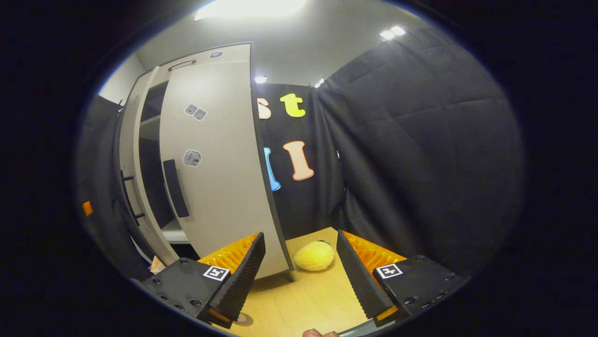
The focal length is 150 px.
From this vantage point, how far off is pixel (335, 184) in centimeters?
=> 113.6cm.
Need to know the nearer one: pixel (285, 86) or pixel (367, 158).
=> Pixel (367, 158).
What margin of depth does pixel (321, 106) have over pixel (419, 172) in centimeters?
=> 62.6cm.
